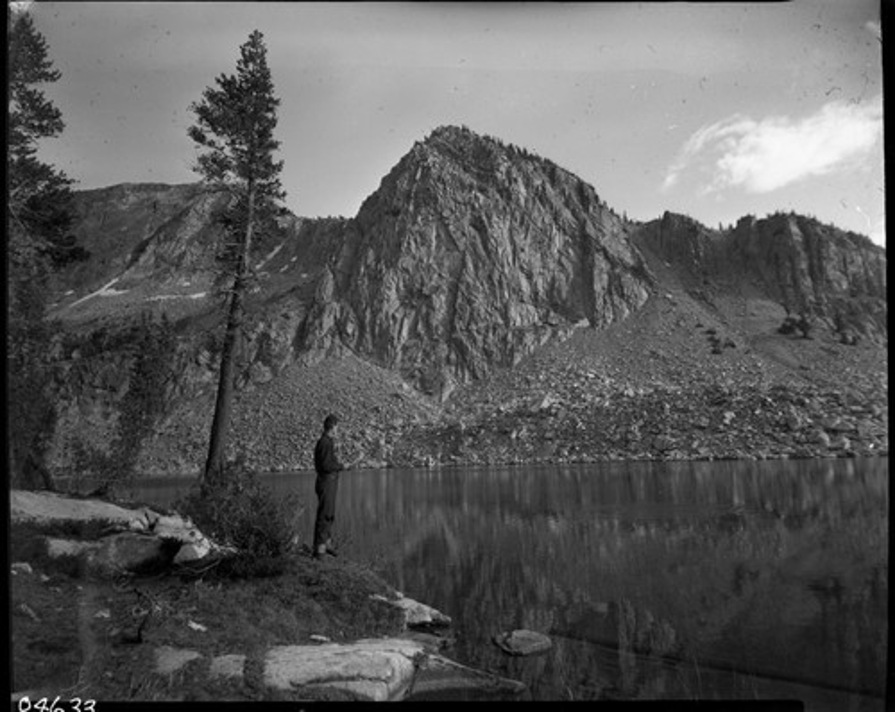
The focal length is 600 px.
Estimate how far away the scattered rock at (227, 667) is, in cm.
475.0
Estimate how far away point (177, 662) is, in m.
4.789
